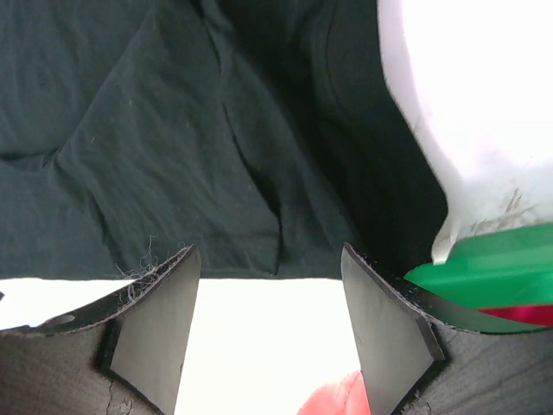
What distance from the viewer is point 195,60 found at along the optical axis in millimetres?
185

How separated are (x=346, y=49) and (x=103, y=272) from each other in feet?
1.003

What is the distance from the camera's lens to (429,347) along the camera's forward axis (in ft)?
0.220

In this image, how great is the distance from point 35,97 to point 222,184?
20.3 centimetres

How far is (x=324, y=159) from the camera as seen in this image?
0.172 metres

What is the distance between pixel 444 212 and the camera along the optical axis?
0.497 ft

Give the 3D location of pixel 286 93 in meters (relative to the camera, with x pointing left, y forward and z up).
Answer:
(-0.006, 0.169, 0.057)

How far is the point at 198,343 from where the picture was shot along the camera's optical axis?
0.964ft

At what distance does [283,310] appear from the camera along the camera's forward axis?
0.226 m

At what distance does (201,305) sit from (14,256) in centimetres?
33.6

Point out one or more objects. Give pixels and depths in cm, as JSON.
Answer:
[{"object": "bin", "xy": [492, 272], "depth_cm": 11.5}]

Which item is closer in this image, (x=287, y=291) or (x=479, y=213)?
(x=479, y=213)

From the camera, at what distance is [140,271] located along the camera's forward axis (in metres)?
0.297

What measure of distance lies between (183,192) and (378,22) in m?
0.157

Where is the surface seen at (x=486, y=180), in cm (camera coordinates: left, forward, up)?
(-8.8, 13.8, 1.2)

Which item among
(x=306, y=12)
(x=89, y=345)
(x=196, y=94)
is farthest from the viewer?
(x=196, y=94)

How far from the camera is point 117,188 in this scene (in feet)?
0.878

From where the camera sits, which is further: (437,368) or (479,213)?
(479,213)
